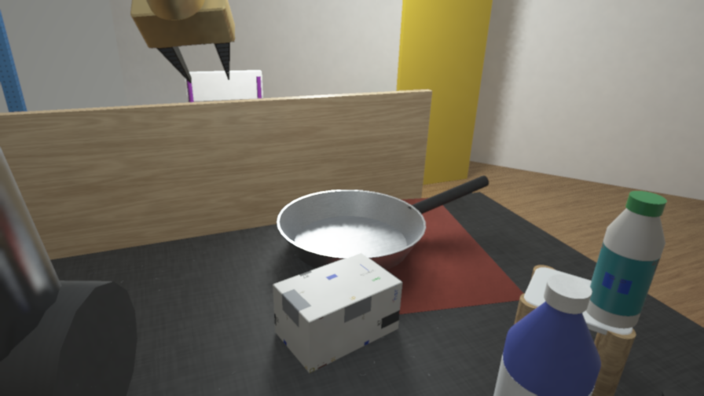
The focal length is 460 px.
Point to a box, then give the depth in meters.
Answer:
(335,309), 0.490 meters

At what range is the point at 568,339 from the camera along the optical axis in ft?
1.075

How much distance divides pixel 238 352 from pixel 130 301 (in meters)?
0.218

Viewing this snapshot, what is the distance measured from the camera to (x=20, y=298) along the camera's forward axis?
0.246 meters

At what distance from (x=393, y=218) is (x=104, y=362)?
0.572m

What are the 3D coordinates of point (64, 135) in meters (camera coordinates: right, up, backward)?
(-0.533, 0.116, -0.847)

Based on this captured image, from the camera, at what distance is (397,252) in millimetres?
656

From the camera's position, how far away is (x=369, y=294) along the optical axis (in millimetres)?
517

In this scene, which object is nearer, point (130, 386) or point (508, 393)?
point (508, 393)

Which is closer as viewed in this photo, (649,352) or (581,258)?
(649,352)

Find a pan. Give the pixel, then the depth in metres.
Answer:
[360, 224], 0.817 metres

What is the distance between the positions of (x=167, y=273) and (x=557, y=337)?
0.536 metres

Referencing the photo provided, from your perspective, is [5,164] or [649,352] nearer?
[5,164]

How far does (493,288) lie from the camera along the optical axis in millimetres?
656

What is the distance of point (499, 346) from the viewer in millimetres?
549

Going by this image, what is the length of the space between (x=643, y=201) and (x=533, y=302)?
14.9 centimetres

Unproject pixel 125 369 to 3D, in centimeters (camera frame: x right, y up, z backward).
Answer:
(-16.4, -12.4, -33.1)

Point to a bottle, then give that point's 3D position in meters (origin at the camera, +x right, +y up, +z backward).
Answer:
[628,262], at (0.257, -0.060, -0.425)

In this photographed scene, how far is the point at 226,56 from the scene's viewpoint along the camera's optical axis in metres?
0.683

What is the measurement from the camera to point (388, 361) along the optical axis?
1.711ft
